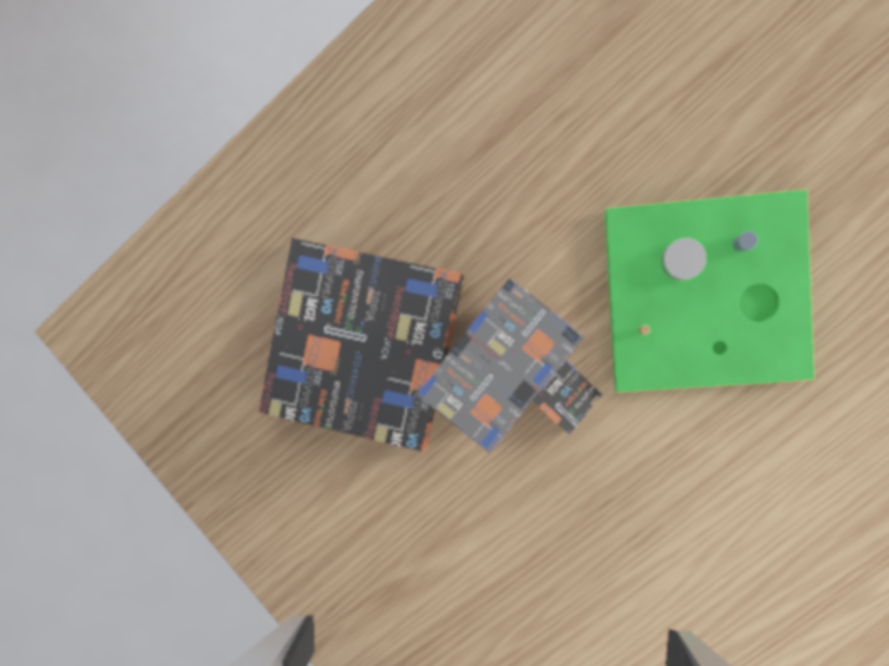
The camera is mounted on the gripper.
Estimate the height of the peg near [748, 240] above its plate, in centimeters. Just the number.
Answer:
1.9
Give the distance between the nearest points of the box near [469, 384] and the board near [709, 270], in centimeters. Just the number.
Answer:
4.2
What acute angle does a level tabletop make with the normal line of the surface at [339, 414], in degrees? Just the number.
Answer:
90
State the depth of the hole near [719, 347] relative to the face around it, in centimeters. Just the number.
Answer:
0.8
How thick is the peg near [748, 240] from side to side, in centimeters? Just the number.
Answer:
1.6
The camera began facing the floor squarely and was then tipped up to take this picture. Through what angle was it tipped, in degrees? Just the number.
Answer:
8
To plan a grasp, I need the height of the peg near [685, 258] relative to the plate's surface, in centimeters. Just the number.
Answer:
1.9
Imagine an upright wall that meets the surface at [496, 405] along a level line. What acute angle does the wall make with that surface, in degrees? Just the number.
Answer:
90
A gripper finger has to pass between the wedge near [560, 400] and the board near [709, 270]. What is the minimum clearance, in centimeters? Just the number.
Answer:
1.2
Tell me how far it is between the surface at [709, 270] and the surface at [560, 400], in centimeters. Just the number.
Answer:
18.3
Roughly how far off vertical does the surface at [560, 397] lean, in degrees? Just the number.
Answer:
57
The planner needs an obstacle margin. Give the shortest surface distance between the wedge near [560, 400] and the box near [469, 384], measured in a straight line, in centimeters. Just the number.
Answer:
0.5
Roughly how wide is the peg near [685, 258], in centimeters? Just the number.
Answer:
3.6
